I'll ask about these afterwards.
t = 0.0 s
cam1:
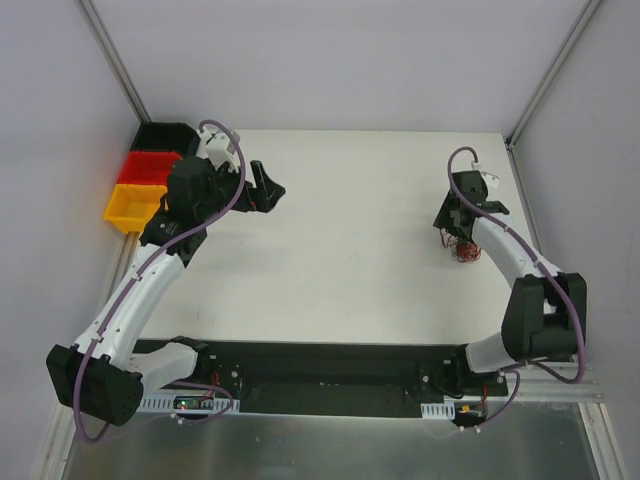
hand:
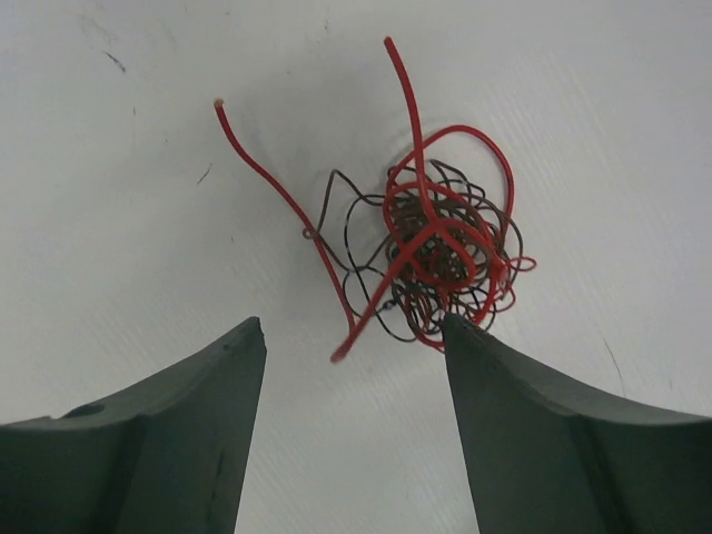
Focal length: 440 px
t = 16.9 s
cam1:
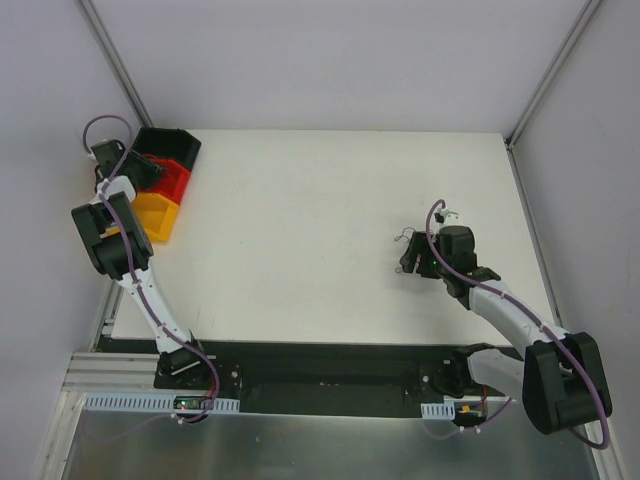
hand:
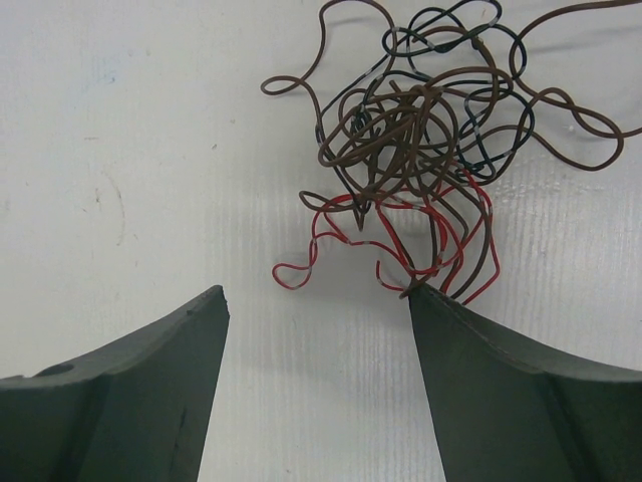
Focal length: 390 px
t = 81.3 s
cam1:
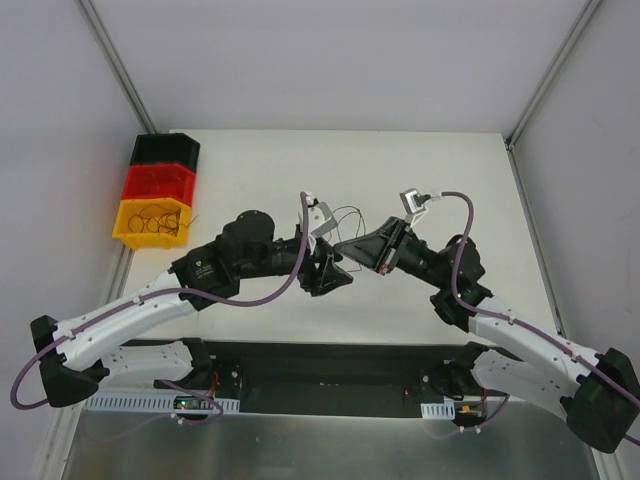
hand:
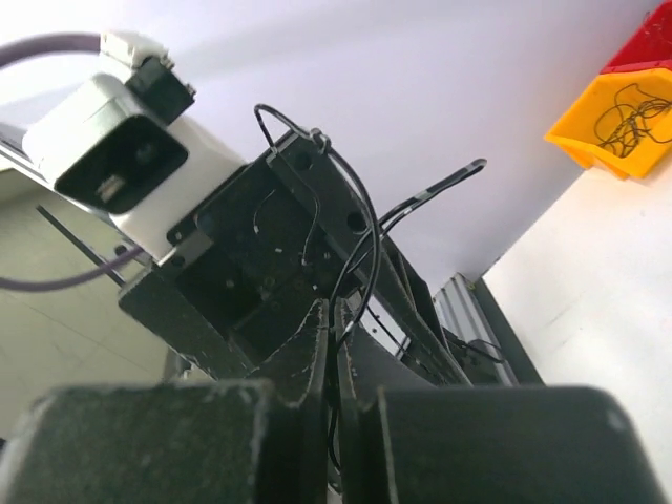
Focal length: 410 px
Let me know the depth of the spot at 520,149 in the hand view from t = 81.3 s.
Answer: Looks like 71.6 centimeters.
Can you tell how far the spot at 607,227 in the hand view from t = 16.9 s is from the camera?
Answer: Approximately 15.9 centimeters.
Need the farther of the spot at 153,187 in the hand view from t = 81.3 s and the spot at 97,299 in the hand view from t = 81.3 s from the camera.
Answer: The spot at 97,299 in the hand view from t = 81.3 s is more distant.
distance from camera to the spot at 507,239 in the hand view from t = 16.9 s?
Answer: Looks like 17.0 centimeters.
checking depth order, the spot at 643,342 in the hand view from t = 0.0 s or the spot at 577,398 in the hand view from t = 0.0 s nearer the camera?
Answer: The spot at 577,398 in the hand view from t = 0.0 s, I think.
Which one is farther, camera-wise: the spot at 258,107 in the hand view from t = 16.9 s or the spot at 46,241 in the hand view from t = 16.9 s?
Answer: The spot at 46,241 in the hand view from t = 16.9 s is farther.
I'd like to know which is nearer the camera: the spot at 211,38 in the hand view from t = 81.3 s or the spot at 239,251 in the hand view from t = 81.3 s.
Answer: the spot at 239,251 in the hand view from t = 81.3 s
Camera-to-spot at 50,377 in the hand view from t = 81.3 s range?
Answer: Maybe 244.8 centimeters.
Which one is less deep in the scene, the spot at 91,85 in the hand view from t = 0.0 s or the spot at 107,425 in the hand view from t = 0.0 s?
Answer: The spot at 107,425 in the hand view from t = 0.0 s, it seems.
